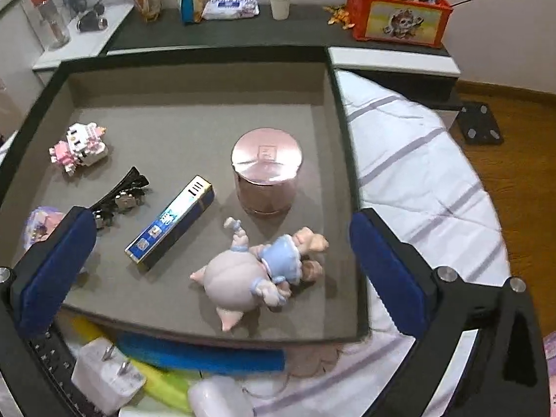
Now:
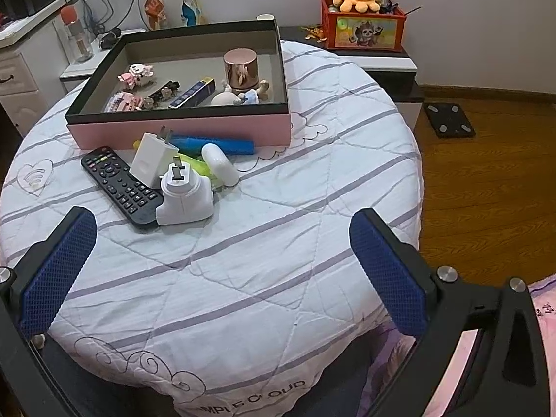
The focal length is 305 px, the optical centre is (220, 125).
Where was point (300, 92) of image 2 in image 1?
hidden
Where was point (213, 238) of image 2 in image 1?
out of view
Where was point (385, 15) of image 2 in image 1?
[427, 3]
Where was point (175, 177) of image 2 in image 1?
out of view
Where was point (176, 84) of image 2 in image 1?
[143, 183]
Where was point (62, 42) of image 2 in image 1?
[33, 26]
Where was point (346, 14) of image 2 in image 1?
out of view
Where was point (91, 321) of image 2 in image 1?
out of view
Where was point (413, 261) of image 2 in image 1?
on the gripper
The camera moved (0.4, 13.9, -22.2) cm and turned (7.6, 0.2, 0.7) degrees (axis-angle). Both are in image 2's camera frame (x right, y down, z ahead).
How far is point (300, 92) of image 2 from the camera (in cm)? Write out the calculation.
In image 1: hidden, so can't triangulate
Estimated depth: about 42.1 cm
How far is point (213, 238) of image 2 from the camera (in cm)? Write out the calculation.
In image 1: out of view, so can't triangulate
Estimated depth: about 27.2 cm
